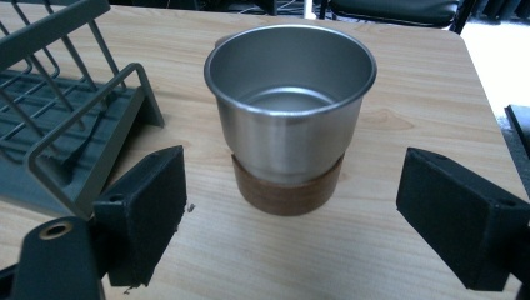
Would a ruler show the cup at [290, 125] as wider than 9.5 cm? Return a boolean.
False
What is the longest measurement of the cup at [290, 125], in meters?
Around 0.104 m.
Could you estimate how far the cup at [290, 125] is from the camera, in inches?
Around 4.2 in.
